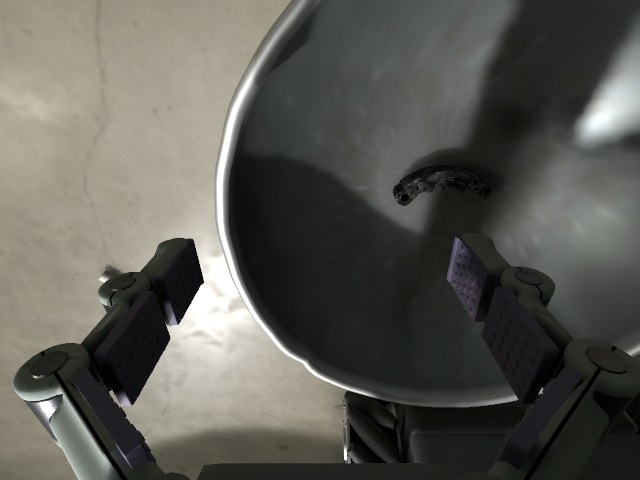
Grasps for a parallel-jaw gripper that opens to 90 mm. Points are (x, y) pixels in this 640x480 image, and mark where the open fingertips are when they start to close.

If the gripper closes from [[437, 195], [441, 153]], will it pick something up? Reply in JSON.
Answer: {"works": true}

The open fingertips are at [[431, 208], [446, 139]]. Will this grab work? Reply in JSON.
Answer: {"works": true}

